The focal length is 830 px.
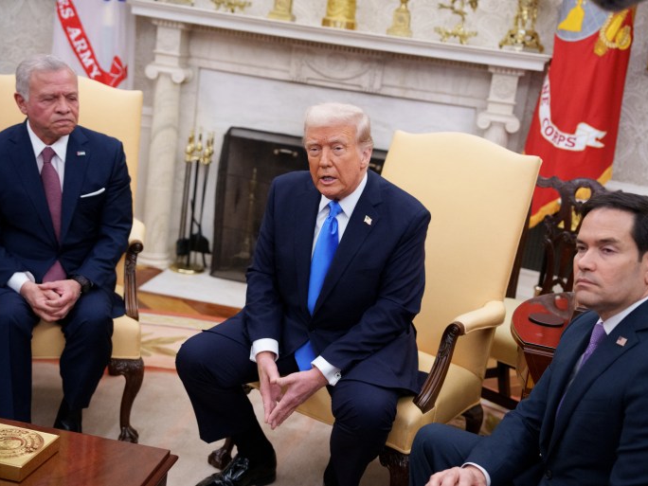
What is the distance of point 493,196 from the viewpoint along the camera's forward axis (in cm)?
299

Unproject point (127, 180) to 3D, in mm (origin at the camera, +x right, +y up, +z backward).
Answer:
(-756, 241, -3185)

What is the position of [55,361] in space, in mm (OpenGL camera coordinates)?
(-1206, -532, -3718)

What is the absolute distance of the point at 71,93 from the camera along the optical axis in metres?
2.97

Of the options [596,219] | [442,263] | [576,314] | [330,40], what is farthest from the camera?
[330,40]

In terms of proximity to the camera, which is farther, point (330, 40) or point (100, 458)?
point (330, 40)

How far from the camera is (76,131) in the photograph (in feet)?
10.2

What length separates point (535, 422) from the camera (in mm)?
2085

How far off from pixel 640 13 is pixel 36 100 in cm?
322

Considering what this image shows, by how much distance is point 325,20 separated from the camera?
4867mm

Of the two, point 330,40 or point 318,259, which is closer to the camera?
point 318,259

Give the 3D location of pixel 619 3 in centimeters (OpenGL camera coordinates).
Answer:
(32, 26, -90)

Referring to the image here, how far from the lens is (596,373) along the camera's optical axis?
1.84m

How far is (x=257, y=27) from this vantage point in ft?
16.2

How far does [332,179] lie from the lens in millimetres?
2623

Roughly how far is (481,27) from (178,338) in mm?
2506

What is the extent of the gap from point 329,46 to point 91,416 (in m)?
2.75

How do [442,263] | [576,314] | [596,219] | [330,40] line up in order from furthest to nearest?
[330,40], [442,263], [576,314], [596,219]

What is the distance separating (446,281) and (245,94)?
8.84 ft

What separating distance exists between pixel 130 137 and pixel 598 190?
78.8 inches

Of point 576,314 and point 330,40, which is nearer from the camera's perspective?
point 576,314

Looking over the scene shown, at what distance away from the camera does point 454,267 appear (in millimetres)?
3015

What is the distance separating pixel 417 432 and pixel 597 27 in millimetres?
2838
